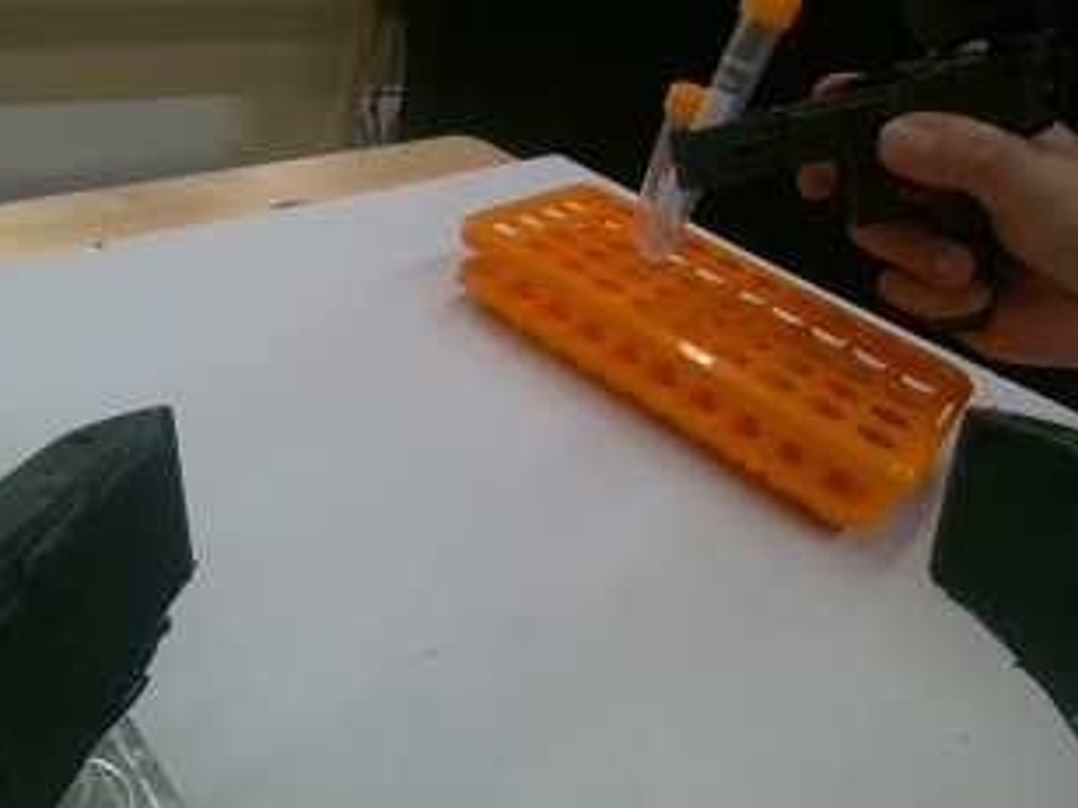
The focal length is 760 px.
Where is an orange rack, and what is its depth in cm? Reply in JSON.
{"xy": [736, 330], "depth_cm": 36.0}
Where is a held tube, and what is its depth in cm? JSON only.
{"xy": [740, 61], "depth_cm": 30.3}
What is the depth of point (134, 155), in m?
2.060
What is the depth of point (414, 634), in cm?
25.0
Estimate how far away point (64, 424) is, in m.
0.288
